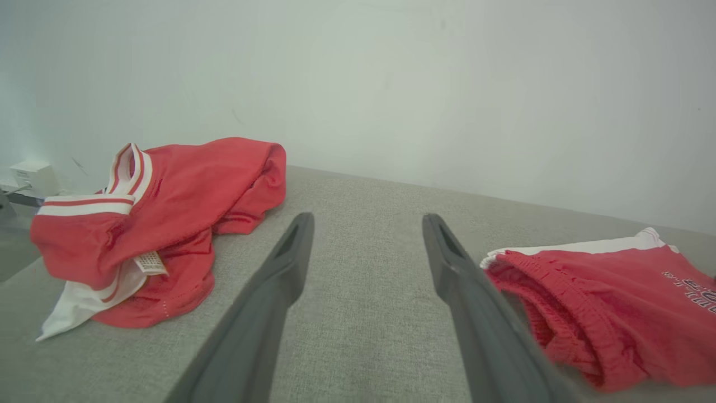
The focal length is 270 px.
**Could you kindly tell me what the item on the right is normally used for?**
Wearing as clothing

**From this vantage point, how far off is the spot at pixel [366, 250]? Give it in centimetres. Just the number.**
27.4

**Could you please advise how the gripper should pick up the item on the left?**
Pinch a raised fold gently

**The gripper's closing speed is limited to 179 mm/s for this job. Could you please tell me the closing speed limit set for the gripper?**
The gripper's closing speed limit is 179 mm/s.

**Find the difference in distance from the camera, the spot at pixel [408, 215] versus the spot at pixel [491, 317]. Give it in centimetres. Just the number.**
27.4

**What's nearer the camera in this picture, the point located at [604, 301] or the spot at pixel [460, 79]?**
point located at [604, 301]

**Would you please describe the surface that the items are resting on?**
They are resting on a flat, plain greyish surface.

